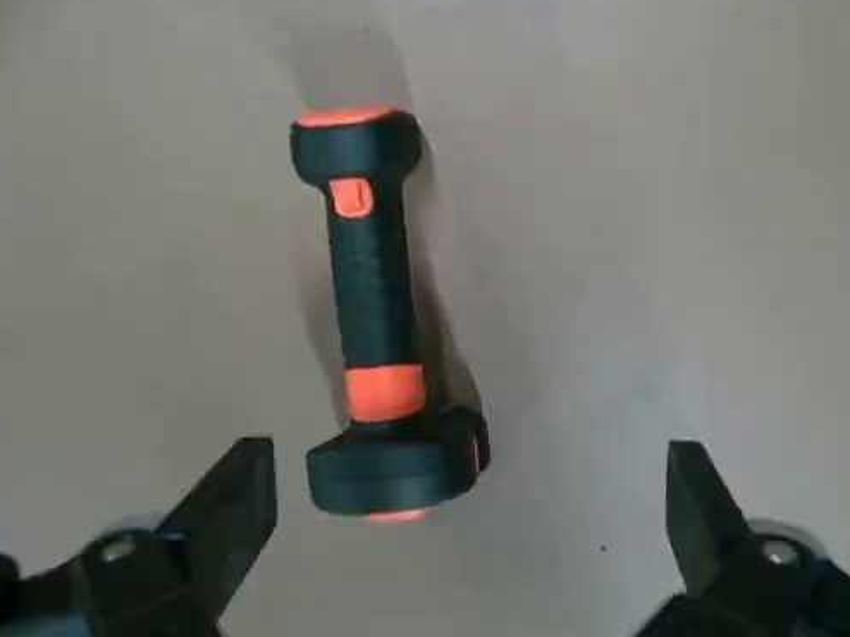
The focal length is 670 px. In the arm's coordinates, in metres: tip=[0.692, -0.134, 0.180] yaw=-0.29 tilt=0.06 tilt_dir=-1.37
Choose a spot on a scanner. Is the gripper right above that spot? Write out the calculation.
Scanner: at (379, 310)
Going straight down, the gripper lands at: (490, 273)
Gap right in the picture ≈ -0.044 m
Gap up in the picture ≈ -0.001 m
Picture right, in the arm's axes = (cos(yaw), sin(yaw)) = (cos(-0.29), sin(-0.29)) = (0.958, -0.286)
Picture up, in the arm's axes = (-sin(yaw), cos(yaw)) = (0.286, 0.958)
Move = gap right · picture right + gap up · picture up = -0.044 · (0.958, -0.286) + (-0.001) · (0.286, 0.958) = (-0.042, 0.012) m
New position = tip + move = (0.692, -0.134) + (-0.042, 0.012) = (0.650, -0.122) m
Length of the move = √((-0.042)² + 0.012²) = 0.044 m
Lined up (within 0.02 m)? 0.044 ≥ 0.02, so no
